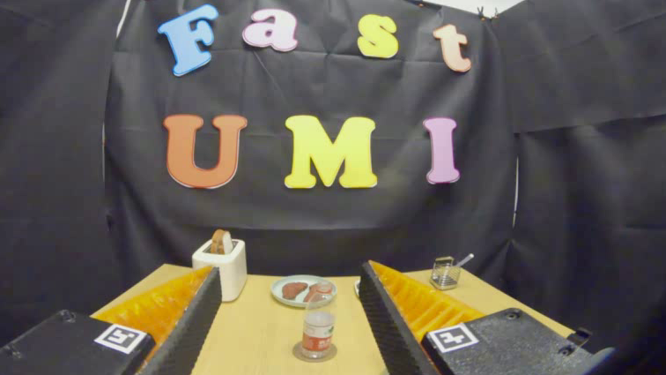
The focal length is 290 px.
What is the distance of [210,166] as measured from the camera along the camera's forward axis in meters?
0.96

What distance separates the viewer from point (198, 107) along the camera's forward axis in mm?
948

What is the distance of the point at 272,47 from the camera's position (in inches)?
38.92

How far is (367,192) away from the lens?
1.06 meters

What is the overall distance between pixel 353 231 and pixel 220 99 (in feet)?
2.46

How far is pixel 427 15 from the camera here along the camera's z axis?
3.668ft

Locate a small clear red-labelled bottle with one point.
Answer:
(318, 333)

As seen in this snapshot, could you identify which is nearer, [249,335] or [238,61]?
[249,335]

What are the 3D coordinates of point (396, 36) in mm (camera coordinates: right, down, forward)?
(306, -738, 1083)

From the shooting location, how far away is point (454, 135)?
44.58 inches

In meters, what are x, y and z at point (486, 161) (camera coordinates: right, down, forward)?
(0.698, -0.111, 1.170)

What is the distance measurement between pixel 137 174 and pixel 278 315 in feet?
2.49

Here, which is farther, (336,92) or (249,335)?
(336,92)

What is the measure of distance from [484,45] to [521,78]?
278 millimetres

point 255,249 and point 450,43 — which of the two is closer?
point 255,249

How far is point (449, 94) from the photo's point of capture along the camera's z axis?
1.13 meters

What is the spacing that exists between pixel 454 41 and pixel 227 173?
1.24 metres

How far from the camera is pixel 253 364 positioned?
1.486 ft
